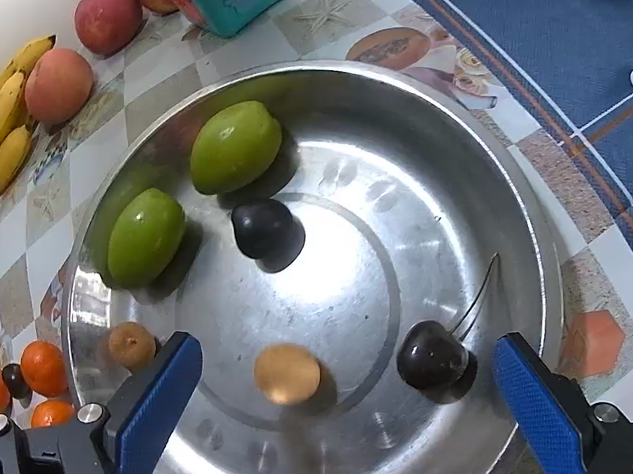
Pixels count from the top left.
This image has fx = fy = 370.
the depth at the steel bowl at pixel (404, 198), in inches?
The steel bowl at pixel (404, 198) sits about 6.5 inches away.

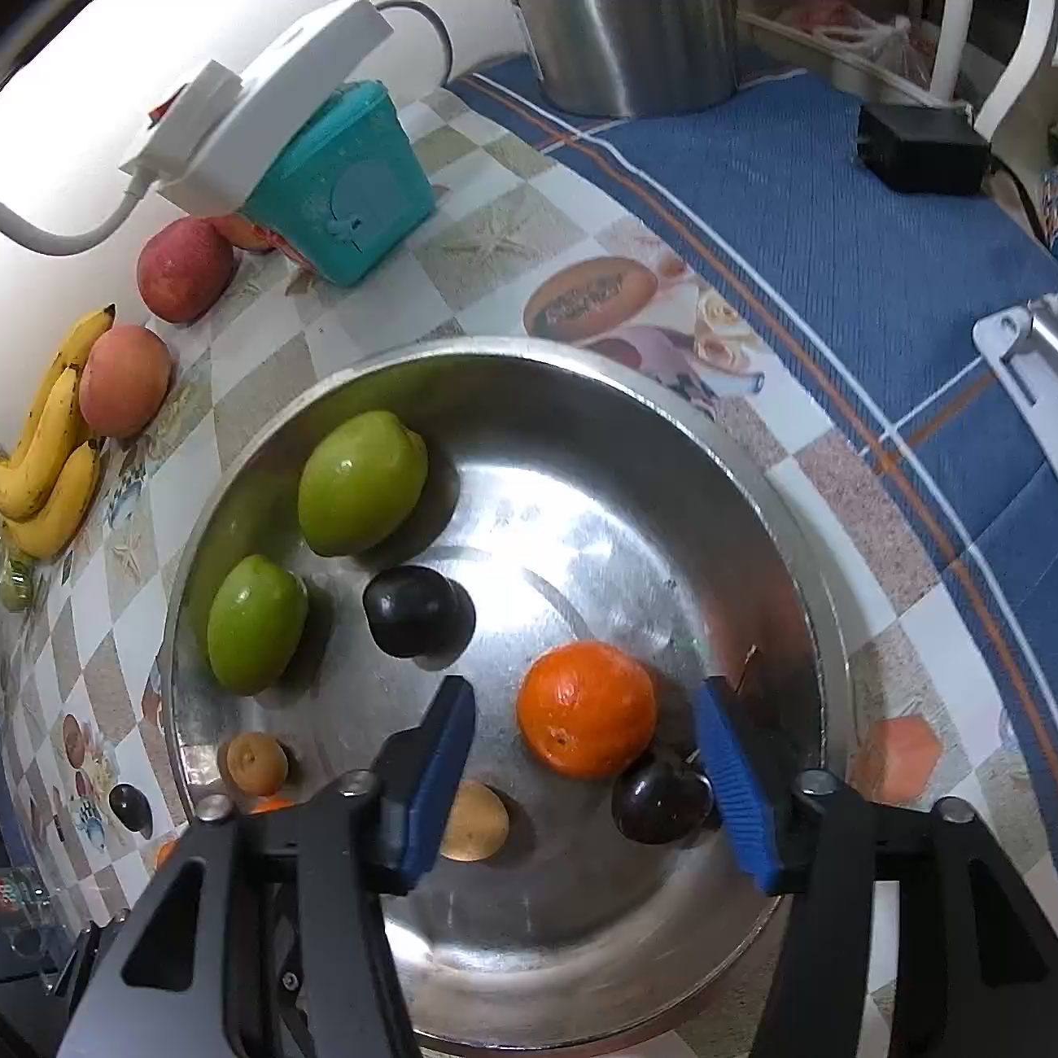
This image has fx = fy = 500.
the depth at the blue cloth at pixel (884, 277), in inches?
The blue cloth at pixel (884, 277) sits about 5.9 inches away.

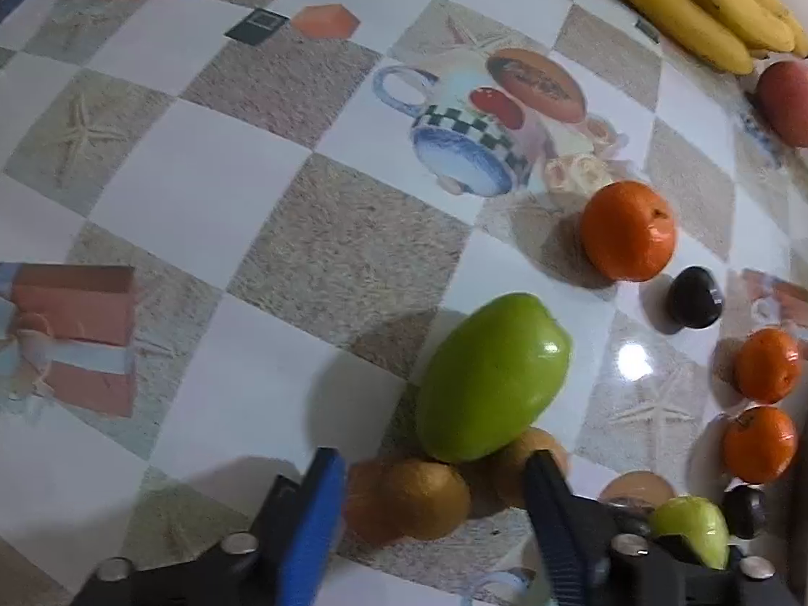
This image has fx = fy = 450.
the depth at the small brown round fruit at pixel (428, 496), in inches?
The small brown round fruit at pixel (428, 496) sits about 4.6 inches away.

